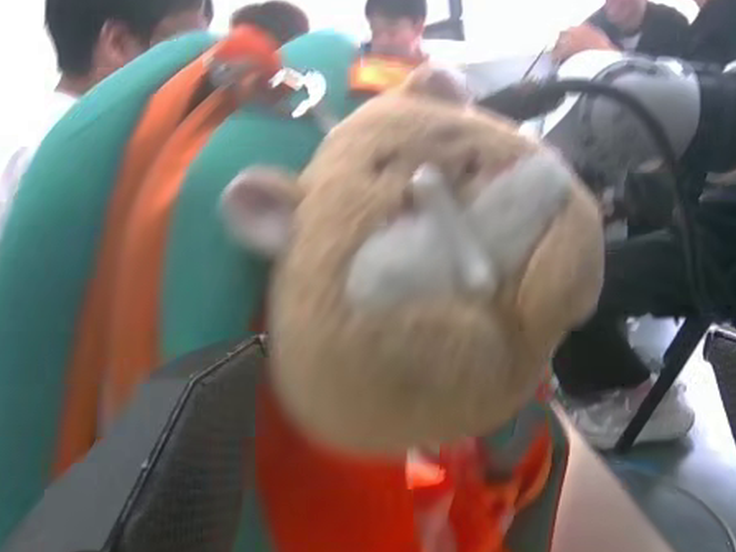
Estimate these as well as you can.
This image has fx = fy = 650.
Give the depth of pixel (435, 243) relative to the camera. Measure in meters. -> 0.122 meters.
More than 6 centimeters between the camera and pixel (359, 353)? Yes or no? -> Yes.
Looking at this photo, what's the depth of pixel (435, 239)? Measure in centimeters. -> 12.2 centimeters.
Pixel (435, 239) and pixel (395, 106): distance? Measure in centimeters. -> 3.3 centimeters.
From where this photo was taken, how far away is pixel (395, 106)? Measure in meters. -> 0.136 meters.
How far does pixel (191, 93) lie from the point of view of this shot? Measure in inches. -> 5.8 inches.
